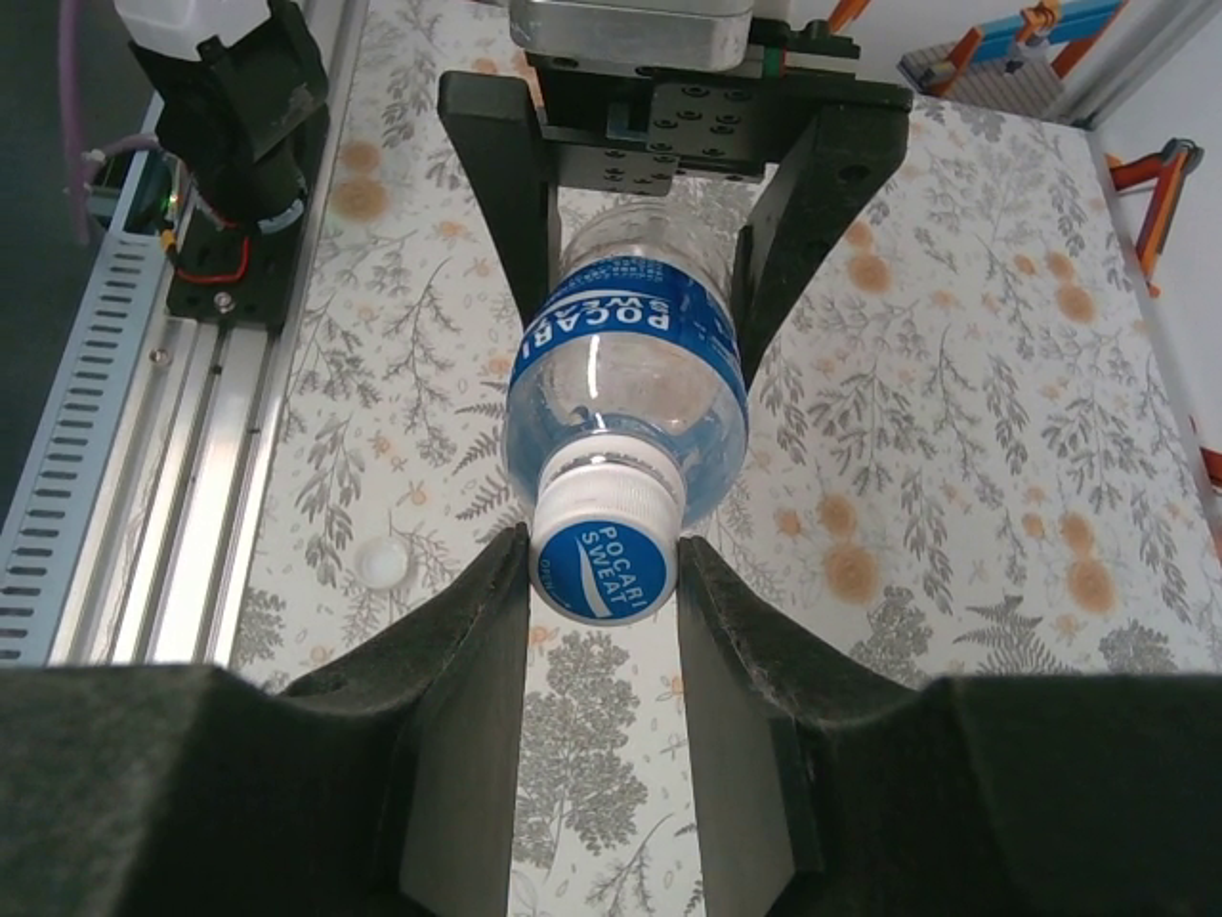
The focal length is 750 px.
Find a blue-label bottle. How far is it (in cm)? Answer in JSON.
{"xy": [632, 373], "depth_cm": 16.8}
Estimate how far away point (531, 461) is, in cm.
17.4
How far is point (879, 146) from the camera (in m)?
0.174
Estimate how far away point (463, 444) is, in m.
0.487
